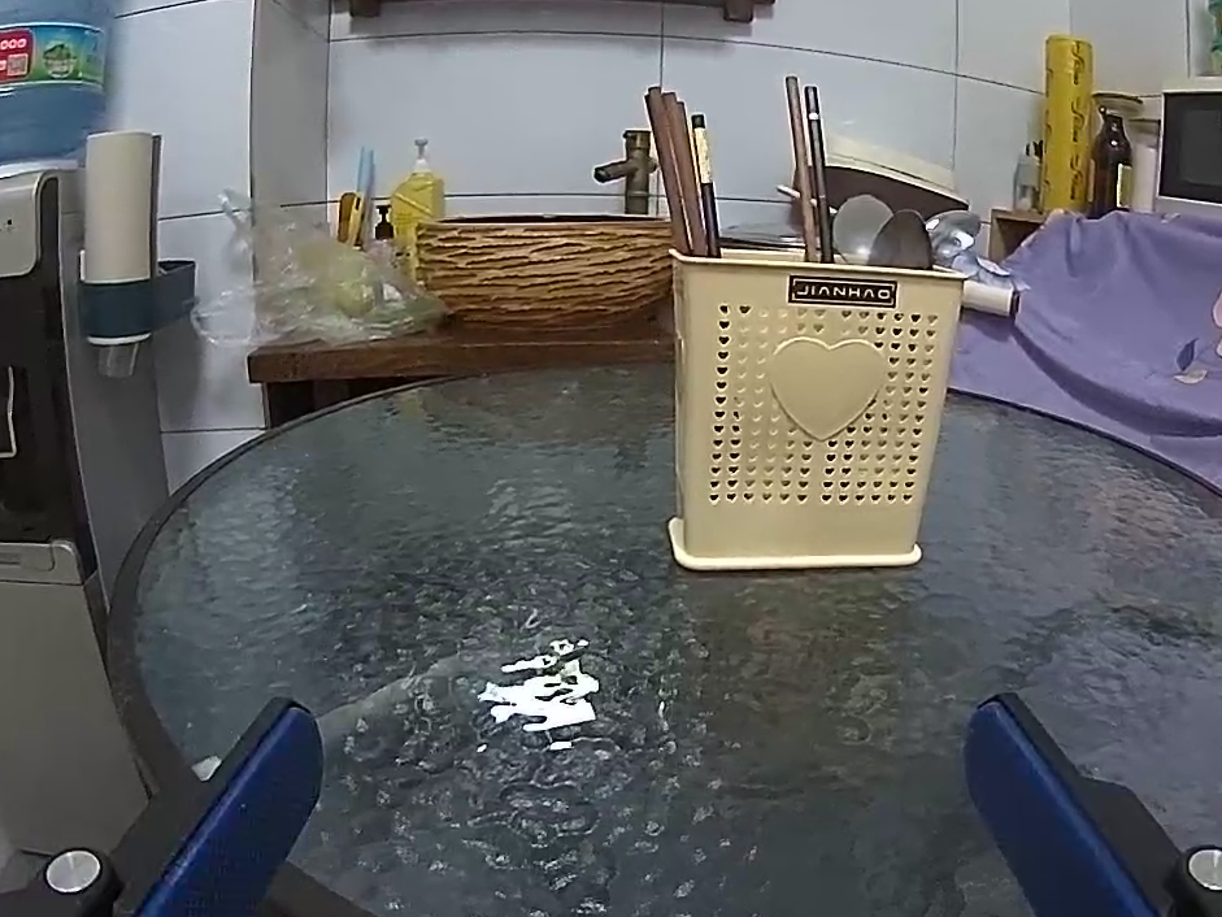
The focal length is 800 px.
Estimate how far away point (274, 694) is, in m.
0.288
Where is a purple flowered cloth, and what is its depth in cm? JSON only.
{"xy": [1209, 366], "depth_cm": 84.7}
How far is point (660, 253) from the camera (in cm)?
104.0
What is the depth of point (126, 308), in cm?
73.2
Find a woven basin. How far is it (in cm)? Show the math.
Location: (546, 273)
Opposite edges: (544, 217), (544, 326)
Span in pixels = 326 - 217 = 109 px
Real span: about 14.1 cm
Depth = focal length * real span / span in pixels = 800 * 14.1 / 109 = 103.5 cm
